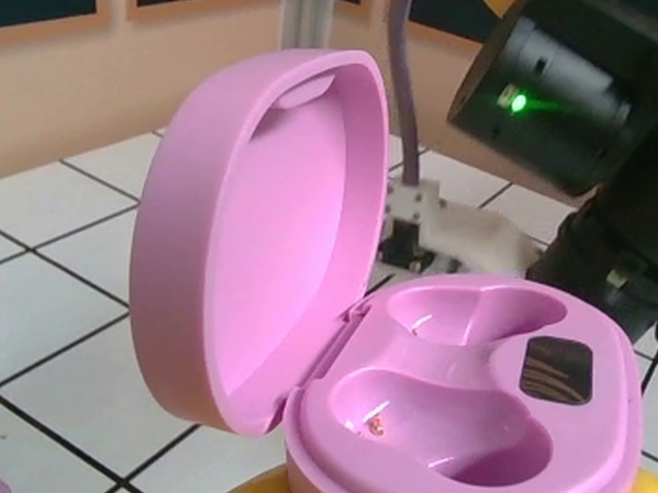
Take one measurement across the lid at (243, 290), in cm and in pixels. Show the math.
Physical span ≈ 4.2 cm
Edge pixels: (213, 426), (297, 48)
Apparent span = √((297 − 213)² + (426 − 48)²) = 387 px
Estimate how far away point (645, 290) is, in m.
0.294
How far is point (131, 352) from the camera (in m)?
0.442
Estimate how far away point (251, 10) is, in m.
0.788
